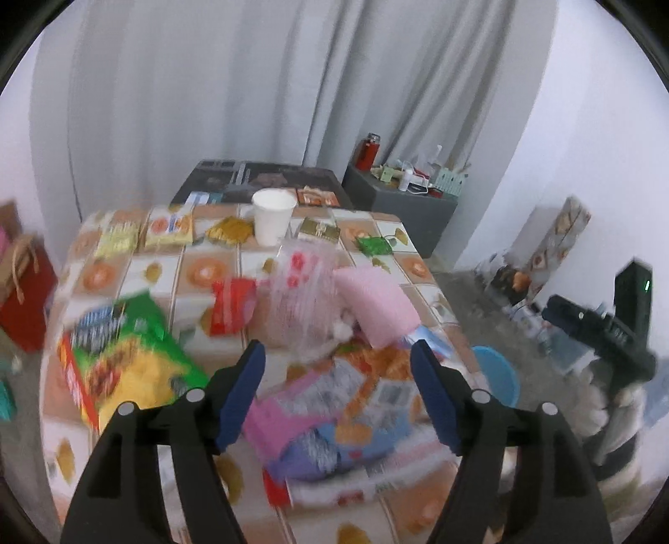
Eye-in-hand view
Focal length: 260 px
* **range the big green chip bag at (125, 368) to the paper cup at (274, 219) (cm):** 30.2
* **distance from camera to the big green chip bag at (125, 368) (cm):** 16.8
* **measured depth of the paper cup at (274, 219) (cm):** 39.2
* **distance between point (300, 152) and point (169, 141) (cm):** 56.7
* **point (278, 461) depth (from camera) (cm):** 15.9
